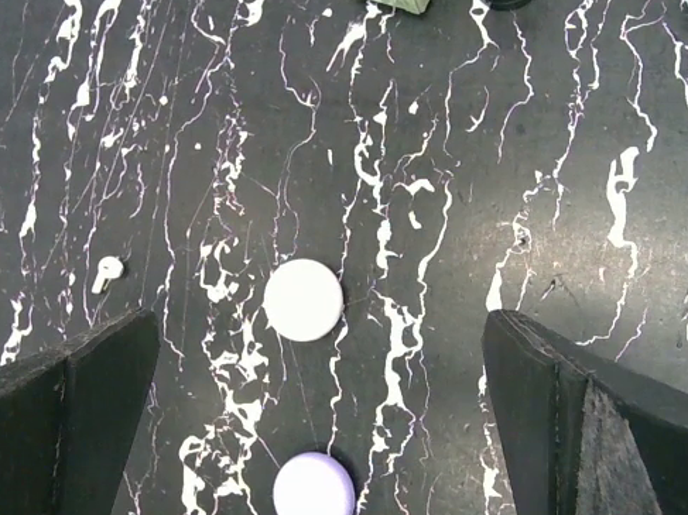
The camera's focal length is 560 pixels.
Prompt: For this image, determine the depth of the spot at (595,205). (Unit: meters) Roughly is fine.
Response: Around 0.29 m.

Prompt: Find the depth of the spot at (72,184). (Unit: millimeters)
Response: Around 433 mm.

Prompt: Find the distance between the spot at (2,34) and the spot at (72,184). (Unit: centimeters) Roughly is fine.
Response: Around 16 cm.

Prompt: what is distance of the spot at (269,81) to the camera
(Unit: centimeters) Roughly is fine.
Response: Around 37 cm.

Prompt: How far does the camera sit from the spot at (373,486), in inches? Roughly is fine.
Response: Around 13 in.

